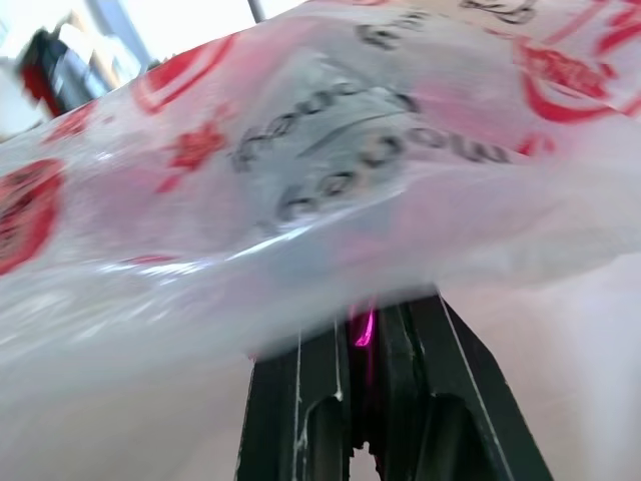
In terms of depth, which comes first from the camera: the surface at x=397, y=407 or the surface at x=213, y=128? Reply in plain English.
Answer: The surface at x=397, y=407 is closest.
depth from camera for the surface at x=296, y=341
[inches] Reply in plain English.
Answer: Around 2.6 in.
At what distance from the camera does the surface at x=321, y=206 appear in inches? Reply in plain English.
Answer: Roughly 3.1 in.
What is the distance between the camera and the surface at x=392, y=373 in inches? Reply in plain English.
Answer: About 2.4 in.
